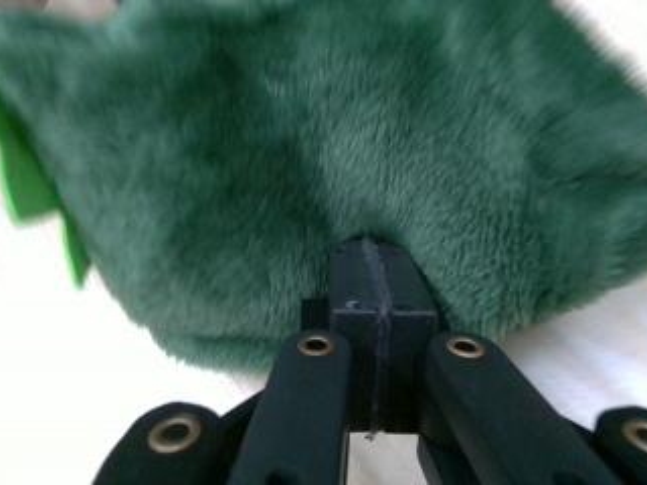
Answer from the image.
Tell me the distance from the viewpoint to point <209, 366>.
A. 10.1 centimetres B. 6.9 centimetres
A
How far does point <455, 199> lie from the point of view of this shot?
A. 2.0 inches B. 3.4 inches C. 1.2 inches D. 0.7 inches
B
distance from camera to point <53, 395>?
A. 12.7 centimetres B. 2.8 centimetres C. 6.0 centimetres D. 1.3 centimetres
A
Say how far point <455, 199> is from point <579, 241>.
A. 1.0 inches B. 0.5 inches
A
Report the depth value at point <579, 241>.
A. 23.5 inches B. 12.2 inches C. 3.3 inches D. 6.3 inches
C
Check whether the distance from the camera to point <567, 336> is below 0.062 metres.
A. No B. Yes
A
